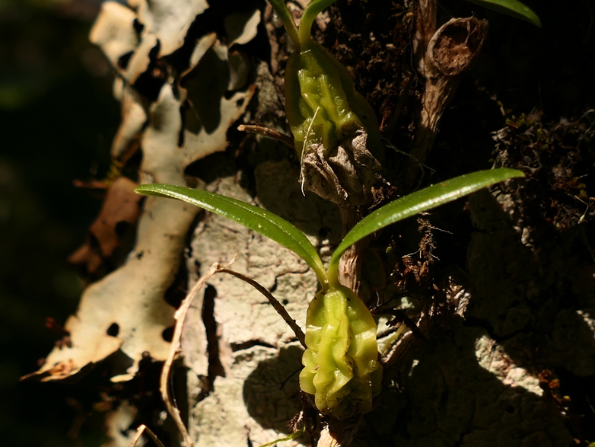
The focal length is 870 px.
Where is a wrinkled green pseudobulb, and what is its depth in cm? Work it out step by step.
Location: (332, 129)
Opposite edges: (304, 43), (357, 208)
Span in pixels = √((357 - 304)² + (208 - 43)²) = 173 px
Physical span ≈ 2.9 cm
Depth = focal length × physical span / span in pixels = 870 × 2.9 / 173 = 14.6 cm
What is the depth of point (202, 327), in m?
0.178
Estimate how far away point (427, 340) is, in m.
0.157
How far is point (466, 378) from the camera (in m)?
0.161
